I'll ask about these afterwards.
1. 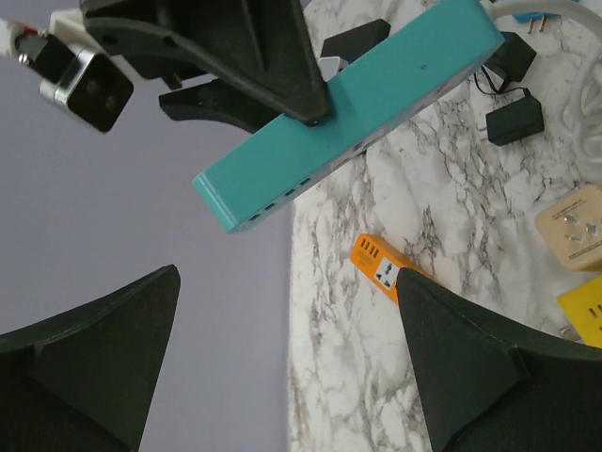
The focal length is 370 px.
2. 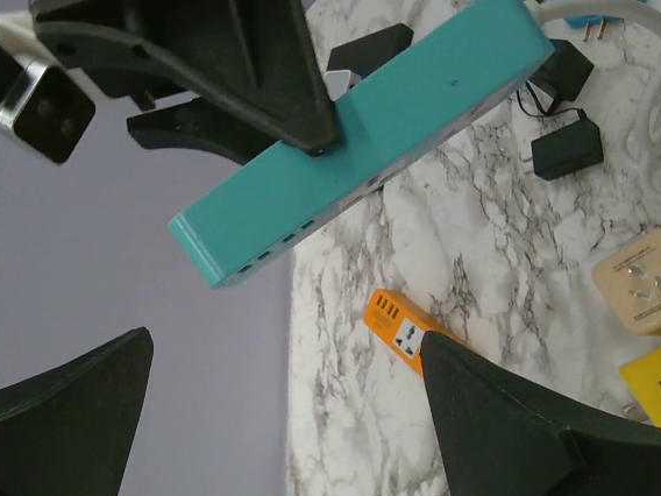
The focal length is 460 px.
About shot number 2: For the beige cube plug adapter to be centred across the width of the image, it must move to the left.
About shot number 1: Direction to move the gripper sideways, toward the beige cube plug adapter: right.
